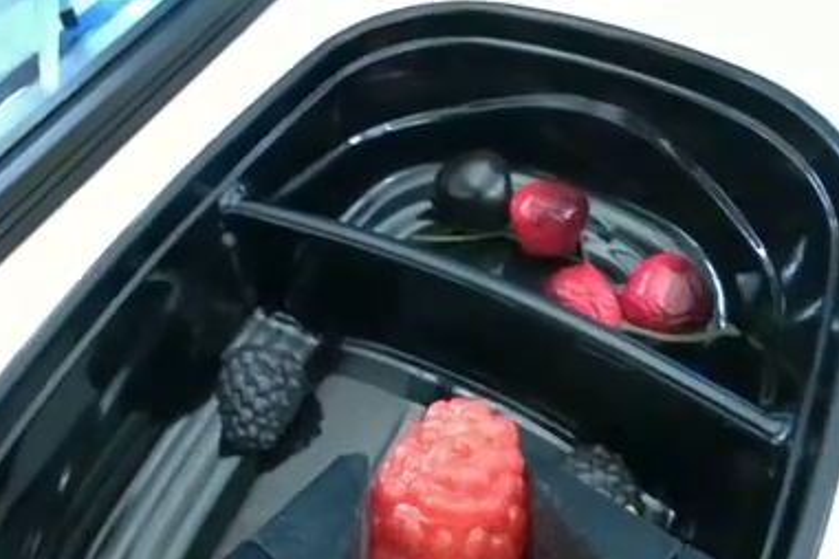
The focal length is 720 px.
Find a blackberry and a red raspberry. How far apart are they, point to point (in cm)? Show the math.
Blackberry: at (265, 381), depth ~ 18.5 cm
Red raspberry: at (450, 491), depth ~ 9.5 cm
Offset across the image ~ 4.0 cm
Depth offset = 18.5 - 9.5 = 9.0 cm
Total distance = sqrt(offset across the image**2 + depth offset**2) = sqrt(4.0**2 + 9.0**2) = 9.8 cm
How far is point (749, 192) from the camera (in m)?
0.19
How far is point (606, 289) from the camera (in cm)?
18.7
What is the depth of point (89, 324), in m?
0.16
